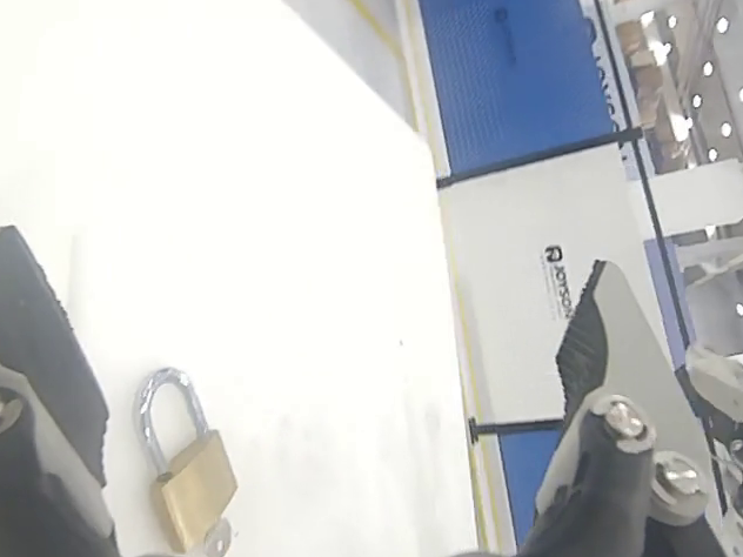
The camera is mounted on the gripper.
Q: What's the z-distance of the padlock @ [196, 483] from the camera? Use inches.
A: It's about 10.5 inches away.
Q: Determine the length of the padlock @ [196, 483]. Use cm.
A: It's 9.3 centimeters long.
